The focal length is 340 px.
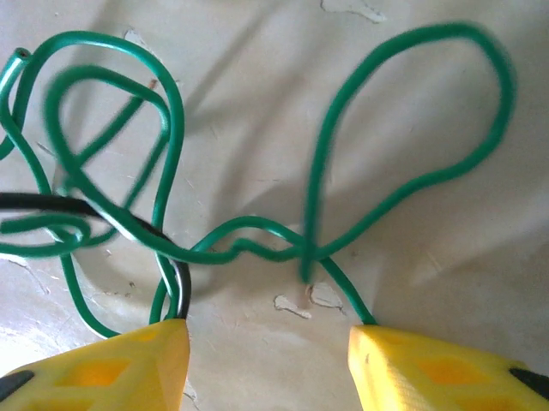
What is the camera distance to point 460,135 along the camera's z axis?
0.247 ft

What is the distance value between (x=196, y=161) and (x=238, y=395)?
0.072 meters

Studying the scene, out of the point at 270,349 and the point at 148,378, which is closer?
the point at 148,378

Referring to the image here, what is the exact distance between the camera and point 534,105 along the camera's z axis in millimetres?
71

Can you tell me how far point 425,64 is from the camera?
0.074 meters

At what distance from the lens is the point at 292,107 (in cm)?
8.2

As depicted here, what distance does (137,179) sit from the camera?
0.095m

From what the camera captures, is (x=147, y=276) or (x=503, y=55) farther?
(x=147, y=276)

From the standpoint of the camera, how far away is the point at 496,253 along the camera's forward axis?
7.9 centimetres

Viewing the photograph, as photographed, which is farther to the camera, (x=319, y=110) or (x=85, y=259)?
(x=85, y=259)

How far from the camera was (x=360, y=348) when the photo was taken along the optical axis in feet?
0.283

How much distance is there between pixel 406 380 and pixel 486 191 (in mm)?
45

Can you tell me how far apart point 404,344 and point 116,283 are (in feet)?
0.275

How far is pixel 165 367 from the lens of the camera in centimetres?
7.5

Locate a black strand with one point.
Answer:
(43,205)

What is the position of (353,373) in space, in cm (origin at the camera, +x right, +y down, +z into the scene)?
(2.2, 4.5, 9.2)

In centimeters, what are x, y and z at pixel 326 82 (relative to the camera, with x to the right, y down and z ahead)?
(1.2, -3.0, 7.9)

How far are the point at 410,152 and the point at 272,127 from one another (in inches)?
1.32

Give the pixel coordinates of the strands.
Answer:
(318, 171)
